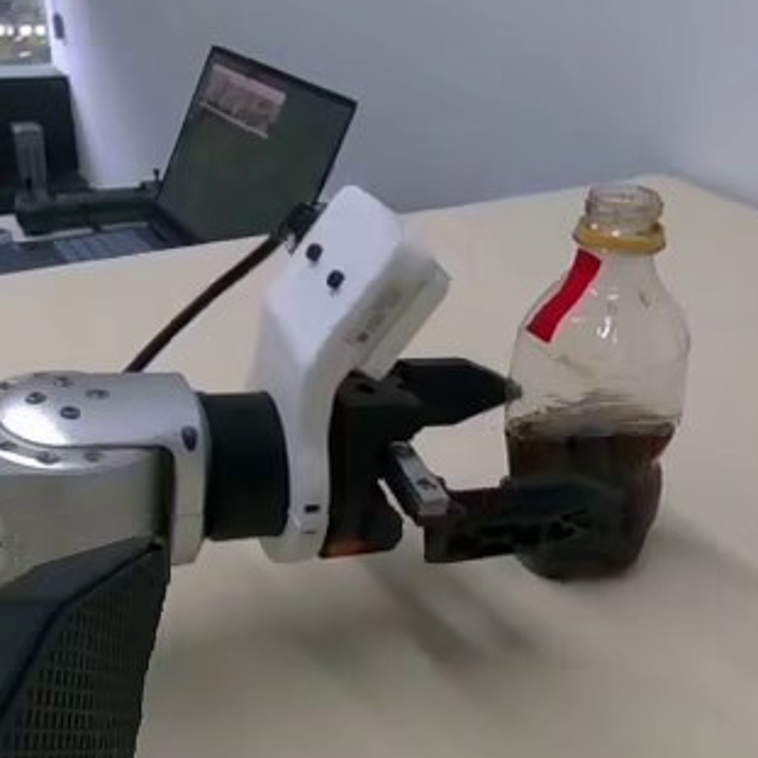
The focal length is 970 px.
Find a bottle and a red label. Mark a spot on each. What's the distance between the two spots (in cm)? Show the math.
Bottle: at (603, 347), depth ≈ 33.6 cm
Red label: at (542, 327), depth ≈ 34.3 cm
Gap in the image plane ≈ 2.2 cm
Depth gap = 34.3 − 33.6 = 0.7 cm
Distance = √(gap in the image plane² + depth gap²) = √(2.2² + 0.7²) = 2.3 cm
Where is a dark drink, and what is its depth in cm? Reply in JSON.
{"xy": [612, 452], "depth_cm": 35.1}
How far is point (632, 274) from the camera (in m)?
0.34
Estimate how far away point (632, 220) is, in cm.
32.7
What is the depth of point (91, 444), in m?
0.26
